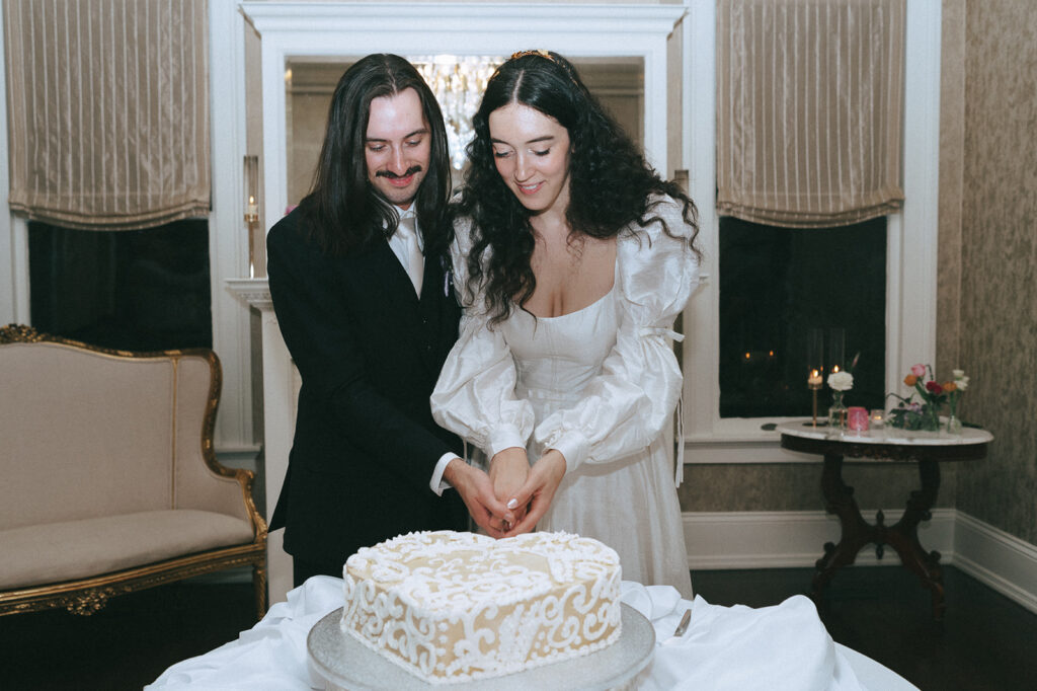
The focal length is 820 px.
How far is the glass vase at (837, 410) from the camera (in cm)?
349.0
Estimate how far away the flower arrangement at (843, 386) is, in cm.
346.7
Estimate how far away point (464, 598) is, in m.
0.87
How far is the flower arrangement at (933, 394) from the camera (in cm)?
336.5
